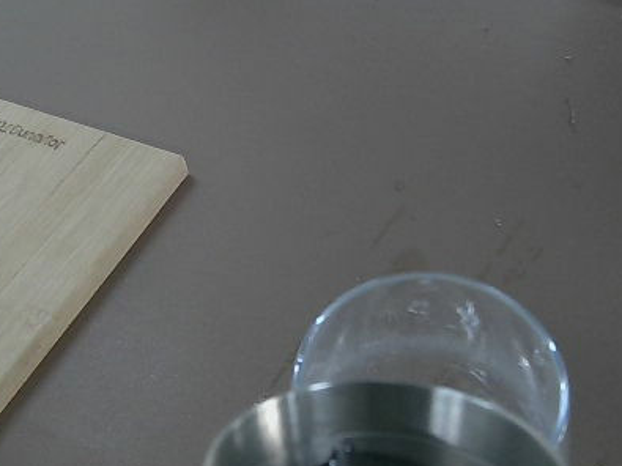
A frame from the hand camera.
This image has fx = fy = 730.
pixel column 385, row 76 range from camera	54.1 cm
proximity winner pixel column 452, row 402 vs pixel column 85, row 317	pixel column 452, row 402
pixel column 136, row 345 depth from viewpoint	41.1 cm
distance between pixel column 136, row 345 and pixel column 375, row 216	16.4 cm
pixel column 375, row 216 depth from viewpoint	45.6 cm
